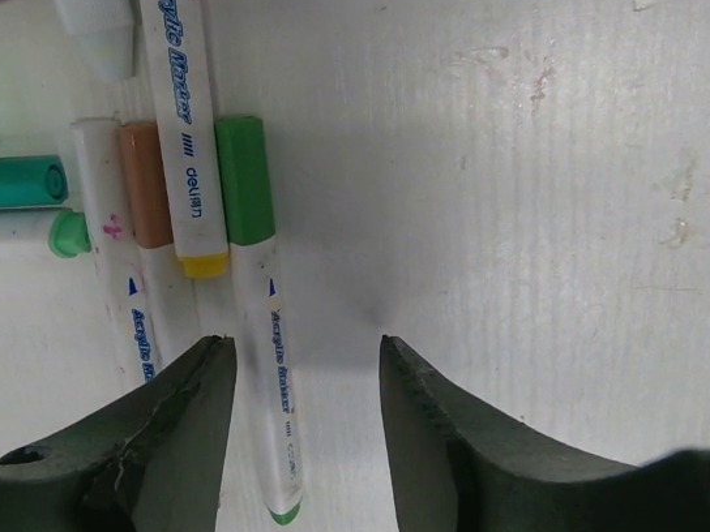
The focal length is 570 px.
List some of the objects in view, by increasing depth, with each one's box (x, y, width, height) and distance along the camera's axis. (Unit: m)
1. white marker: [72, 120, 89, 267], 0.144 m
2. brown marker: [117, 123, 84, 243], 0.154 m
3. teal marker: [215, 117, 89, 408], 0.157 m

